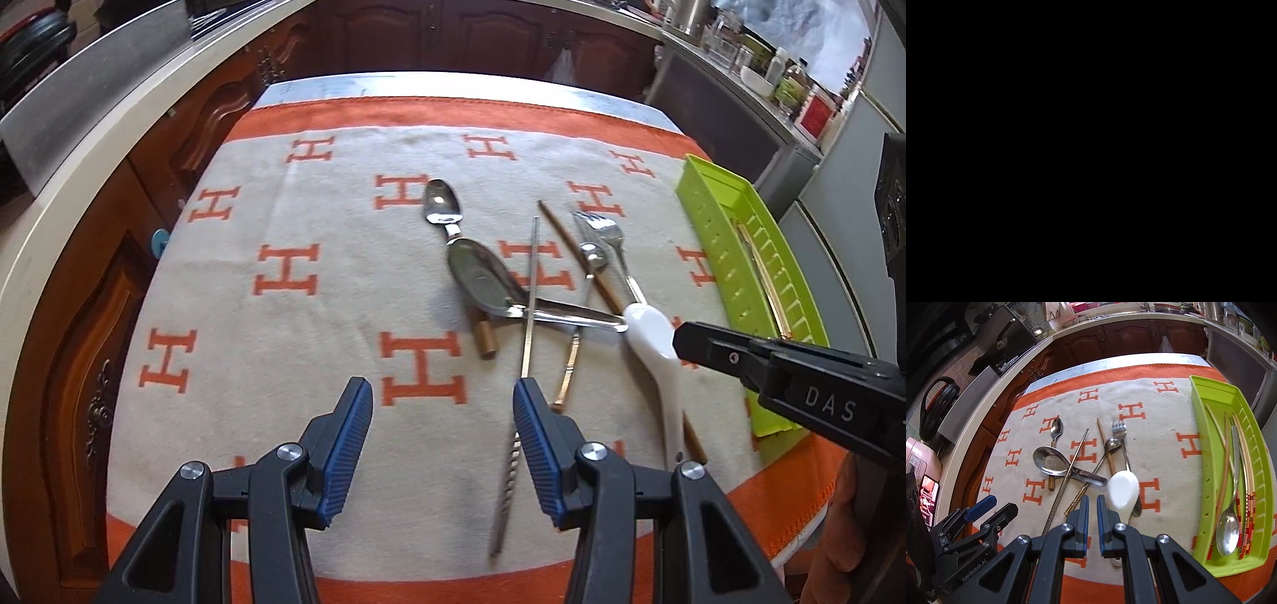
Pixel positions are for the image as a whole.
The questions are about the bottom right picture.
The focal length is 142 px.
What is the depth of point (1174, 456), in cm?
17.3
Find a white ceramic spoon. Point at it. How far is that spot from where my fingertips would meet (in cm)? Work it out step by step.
Where the fingertips would meet: pixel (1093, 501), depth ~ 12.9 cm
White ceramic spoon: pixel (1124, 490), depth ~ 15.7 cm
Forward = object depth - fingertip depth = 15.7 - 12.9 = 2.8 cm
Right of the fingertips ~ 3.6 cm
Down from the fingertips ~ -0.5 cm
Total distance = sqrt(forward**2 + right**2 + down**2) = sqrt(2.8**2 + 3.6**2 + (-0.5)**2) = 4.6 cm
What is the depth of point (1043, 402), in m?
0.352
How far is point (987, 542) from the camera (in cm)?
7.9
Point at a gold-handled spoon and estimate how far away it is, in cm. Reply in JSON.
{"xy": [1111, 443], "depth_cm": 20.8}
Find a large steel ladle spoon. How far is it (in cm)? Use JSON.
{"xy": [1055, 463], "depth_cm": 21.9}
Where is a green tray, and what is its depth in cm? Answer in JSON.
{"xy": [1205, 450], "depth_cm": 14.3}
